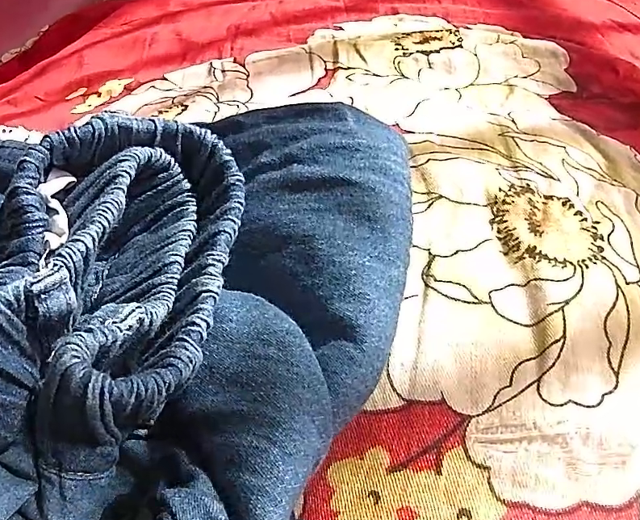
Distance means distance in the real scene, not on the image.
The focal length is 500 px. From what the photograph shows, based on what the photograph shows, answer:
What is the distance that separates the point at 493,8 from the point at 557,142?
0.594ft

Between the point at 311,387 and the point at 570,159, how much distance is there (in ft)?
0.496

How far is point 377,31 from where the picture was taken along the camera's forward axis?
0.287 meters

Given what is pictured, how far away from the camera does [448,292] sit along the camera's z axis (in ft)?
0.469

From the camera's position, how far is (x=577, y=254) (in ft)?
0.482

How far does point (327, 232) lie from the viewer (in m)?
0.128

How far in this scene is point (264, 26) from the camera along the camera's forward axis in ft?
1.121

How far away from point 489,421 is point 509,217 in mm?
79

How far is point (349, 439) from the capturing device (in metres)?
0.113

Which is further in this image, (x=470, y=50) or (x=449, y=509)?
(x=470, y=50)

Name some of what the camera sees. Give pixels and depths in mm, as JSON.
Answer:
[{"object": "red floral bedspread", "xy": [583, 287], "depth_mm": 136}]

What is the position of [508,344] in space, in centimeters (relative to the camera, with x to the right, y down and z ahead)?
(5.1, 2.0, 12.6)

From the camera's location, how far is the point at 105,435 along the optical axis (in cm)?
9.0

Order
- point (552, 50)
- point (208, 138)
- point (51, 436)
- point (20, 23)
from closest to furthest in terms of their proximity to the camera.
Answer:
point (51, 436) → point (208, 138) → point (552, 50) → point (20, 23)

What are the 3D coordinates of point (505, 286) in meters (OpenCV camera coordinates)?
(0.056, 0.006, 0.142)

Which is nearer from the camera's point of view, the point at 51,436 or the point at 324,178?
the point at 51,436

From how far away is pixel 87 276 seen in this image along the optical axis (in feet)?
0.372

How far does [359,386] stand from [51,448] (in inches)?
2.79
